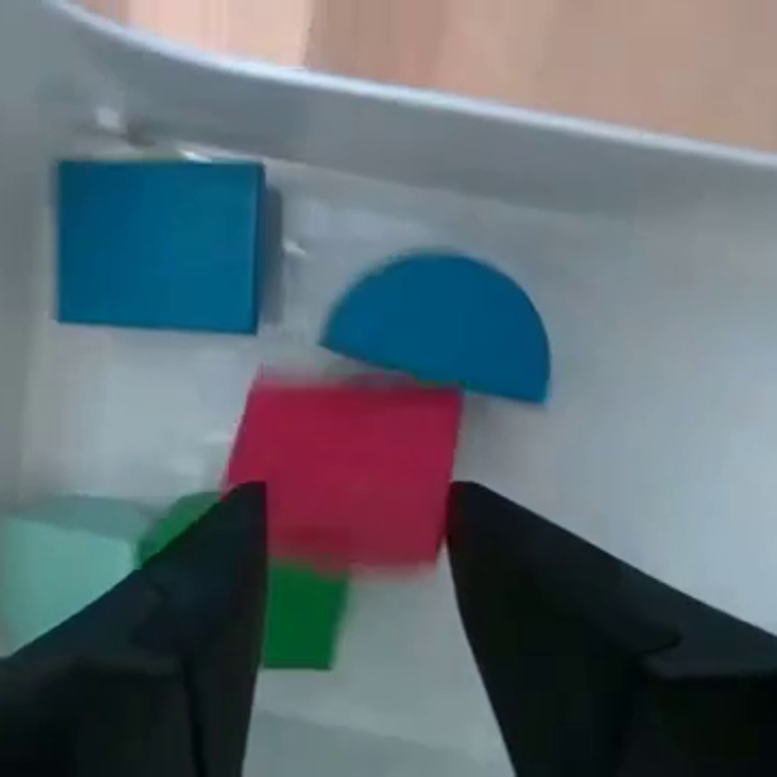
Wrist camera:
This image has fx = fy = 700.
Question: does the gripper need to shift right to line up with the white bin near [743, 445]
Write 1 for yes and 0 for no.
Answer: 1

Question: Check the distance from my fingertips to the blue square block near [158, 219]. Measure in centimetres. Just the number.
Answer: 6.3

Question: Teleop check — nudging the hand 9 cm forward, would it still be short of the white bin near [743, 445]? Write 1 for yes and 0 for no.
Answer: 0

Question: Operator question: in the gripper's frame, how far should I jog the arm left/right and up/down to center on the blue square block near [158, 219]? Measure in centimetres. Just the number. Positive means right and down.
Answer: [-3.3, -4.2]

